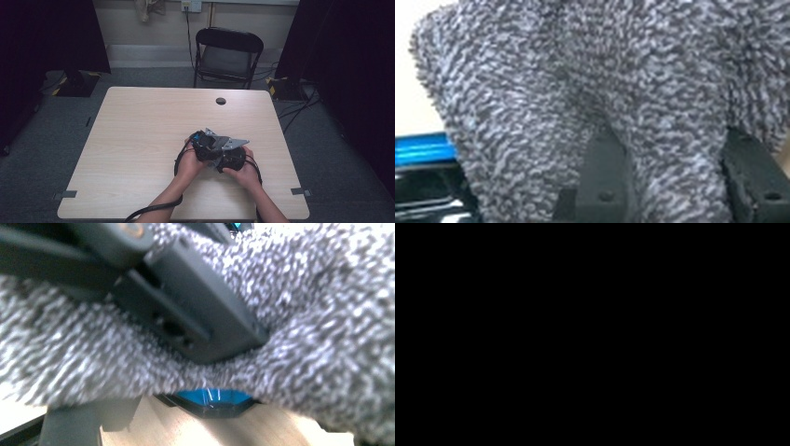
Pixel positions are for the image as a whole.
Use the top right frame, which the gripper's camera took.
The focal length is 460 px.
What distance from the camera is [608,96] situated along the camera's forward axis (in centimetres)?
8.2

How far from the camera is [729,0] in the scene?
7.9 cm

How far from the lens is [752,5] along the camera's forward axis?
8.0 centimetres

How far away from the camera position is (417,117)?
14.8 centimetres

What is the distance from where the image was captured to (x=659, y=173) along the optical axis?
73 mm

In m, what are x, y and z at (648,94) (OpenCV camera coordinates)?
(0.009, -0.003, 0.076)

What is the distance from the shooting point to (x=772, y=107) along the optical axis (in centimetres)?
8.4

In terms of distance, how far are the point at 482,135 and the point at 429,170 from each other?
0.031 m

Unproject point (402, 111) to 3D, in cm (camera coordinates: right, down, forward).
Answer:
(-5.9, 0.0, 14.8)

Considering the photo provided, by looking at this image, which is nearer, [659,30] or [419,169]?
[659,30]

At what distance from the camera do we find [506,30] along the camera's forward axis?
0.313 ft

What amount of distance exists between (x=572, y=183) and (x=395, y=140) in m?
0.057

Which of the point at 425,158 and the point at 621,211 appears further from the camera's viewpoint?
the point at 425,158

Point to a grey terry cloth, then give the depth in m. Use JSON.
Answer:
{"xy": [642, 73], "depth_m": 0.076}

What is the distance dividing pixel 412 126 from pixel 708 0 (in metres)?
0.104

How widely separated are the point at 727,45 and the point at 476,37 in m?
0.050

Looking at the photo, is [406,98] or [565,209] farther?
[406,98]

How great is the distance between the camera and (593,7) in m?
0.087
